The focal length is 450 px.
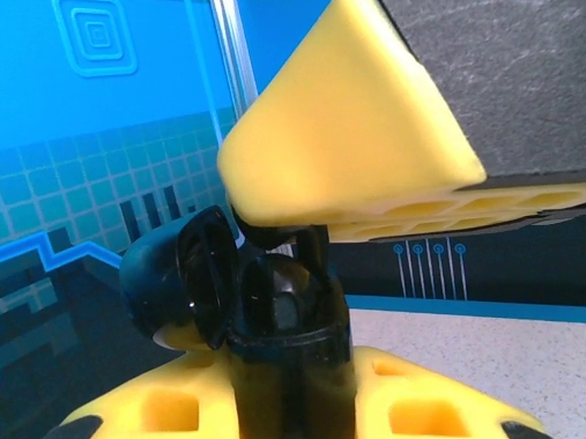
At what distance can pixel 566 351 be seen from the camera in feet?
1.923

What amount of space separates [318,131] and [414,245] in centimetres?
77.2

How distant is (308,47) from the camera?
65 millimetres

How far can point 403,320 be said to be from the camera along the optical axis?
75.4 centimetres

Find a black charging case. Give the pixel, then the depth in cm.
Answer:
(289,357), 6.5 cm

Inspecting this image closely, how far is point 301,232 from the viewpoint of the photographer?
3.04 inches

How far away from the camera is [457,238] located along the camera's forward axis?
763mm

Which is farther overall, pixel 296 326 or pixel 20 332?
pixel 20 332

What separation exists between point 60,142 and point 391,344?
549mm

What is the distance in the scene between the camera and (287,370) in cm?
6.6

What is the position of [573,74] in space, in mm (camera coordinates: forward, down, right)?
(60, -20, 38)

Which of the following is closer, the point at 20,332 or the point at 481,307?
the point at 20,332

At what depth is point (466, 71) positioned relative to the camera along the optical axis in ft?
0.195

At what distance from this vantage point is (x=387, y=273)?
85.3 cm

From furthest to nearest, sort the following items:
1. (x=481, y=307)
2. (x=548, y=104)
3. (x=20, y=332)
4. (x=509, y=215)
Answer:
(x=481, y=307) > (x=20, y=332) > (x=509, y=215) > (x=548, y=104)

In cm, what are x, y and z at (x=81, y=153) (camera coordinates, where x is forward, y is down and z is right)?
(60.4, -9.0, -28.6)

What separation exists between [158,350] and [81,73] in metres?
0.420

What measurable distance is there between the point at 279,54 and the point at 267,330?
817mm
